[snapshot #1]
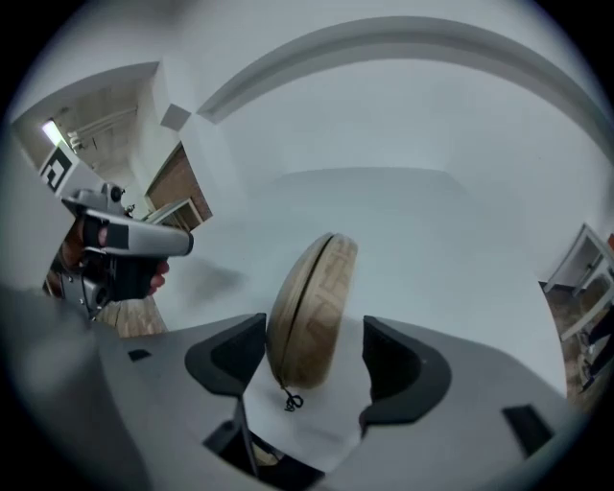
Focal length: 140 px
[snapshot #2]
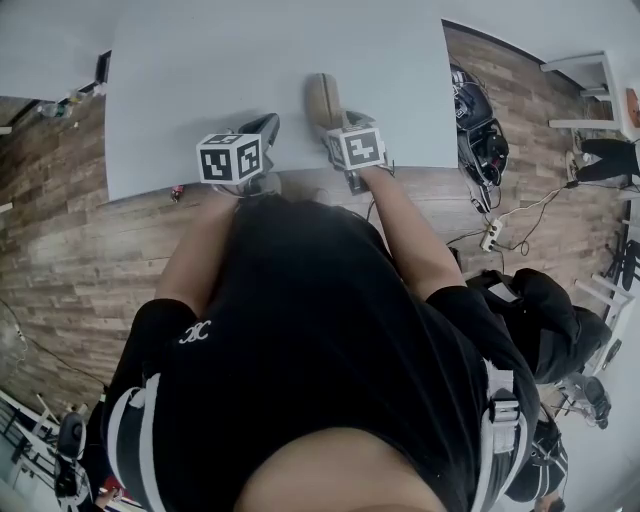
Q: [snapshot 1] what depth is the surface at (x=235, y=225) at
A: 19.3in
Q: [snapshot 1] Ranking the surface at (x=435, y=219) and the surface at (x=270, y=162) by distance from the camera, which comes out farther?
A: the surface at (x=270, y=162)
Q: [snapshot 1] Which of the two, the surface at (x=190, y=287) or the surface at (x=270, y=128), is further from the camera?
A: the surface at (x=270, y=128)
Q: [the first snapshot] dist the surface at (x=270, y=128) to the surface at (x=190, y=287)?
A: 44.1in
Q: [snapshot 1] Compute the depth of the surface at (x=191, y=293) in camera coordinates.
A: 11.0in
